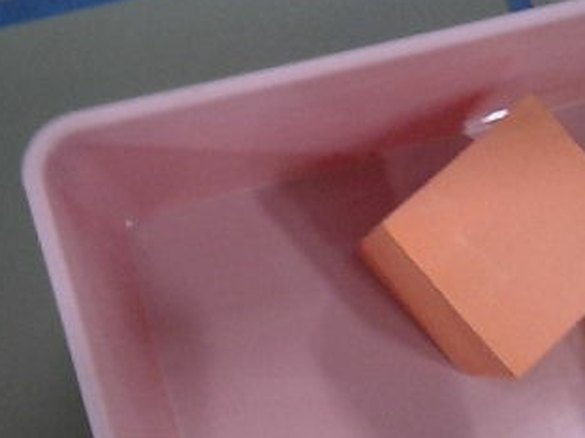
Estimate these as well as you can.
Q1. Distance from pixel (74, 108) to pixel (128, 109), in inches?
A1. 4.2 inches.

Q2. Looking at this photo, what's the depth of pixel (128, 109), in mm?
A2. 210 millimetres.

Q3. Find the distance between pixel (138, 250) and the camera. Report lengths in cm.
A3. 30.1 centimetres.

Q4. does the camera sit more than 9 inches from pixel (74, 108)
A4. Yes.

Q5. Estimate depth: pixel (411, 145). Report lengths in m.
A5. 0.313 metres.

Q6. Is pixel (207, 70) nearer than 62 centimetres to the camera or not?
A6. Yes.

